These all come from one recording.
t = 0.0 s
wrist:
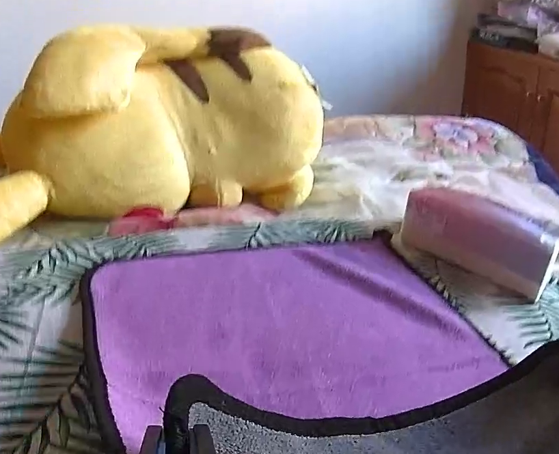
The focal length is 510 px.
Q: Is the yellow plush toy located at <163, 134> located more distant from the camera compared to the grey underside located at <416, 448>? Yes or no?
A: Yes.
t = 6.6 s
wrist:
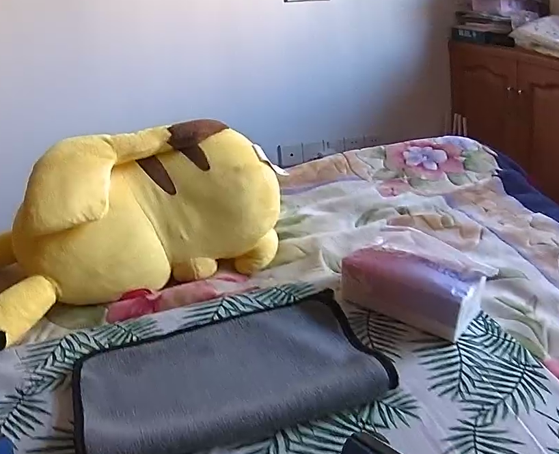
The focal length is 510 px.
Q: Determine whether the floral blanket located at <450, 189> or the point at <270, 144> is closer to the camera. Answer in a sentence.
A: Of the floral blanket located at <450, 189> and the point at <270, 144>, the camera is closer to the floral blanket located at <450, 189>.
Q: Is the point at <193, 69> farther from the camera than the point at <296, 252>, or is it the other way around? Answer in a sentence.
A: Ranking the point at <193, 69> and the point at <296, 252> by depth, the farther comes out as the point at <193, 69>.
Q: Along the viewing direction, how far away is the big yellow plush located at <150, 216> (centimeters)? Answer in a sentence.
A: The image puts the big yellow plush located at <150, 216> at a depth of 67.5 centimeters.
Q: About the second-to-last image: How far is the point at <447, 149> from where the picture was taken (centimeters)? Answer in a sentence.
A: Along the camera's viewing axis, the point at <447, 149> is 94.4 centimeters out.
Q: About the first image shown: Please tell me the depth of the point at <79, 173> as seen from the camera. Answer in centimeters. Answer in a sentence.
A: Along the camera's viewing axis, the point at <79, 173> is 50.0 centimeters out.
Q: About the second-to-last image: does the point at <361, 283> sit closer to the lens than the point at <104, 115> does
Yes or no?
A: Yes.
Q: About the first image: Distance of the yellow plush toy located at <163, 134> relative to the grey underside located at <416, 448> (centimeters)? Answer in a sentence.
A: The real-world distance between the grey underside located at <416, 448> and the yellow plush toy located at <163, 134> is approximately 43.5 centimeters.
